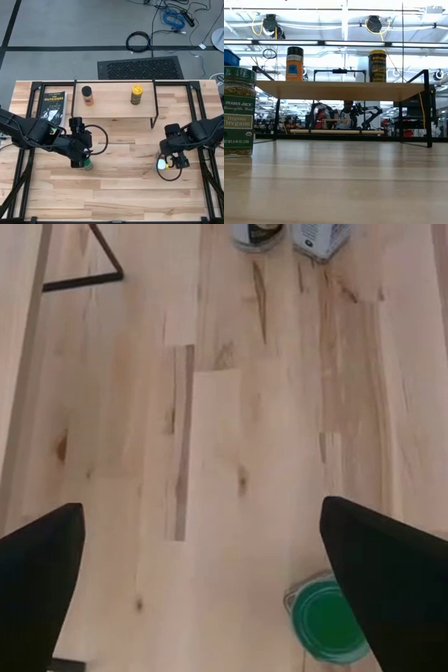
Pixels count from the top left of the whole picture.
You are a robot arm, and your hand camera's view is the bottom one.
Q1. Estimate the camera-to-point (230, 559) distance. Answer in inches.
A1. 13.9

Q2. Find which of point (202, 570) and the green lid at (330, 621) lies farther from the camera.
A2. point (202, 570)

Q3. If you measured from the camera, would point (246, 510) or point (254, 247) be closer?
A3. point (246, 510)

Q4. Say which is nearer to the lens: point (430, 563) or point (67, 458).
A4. point (430, 563)

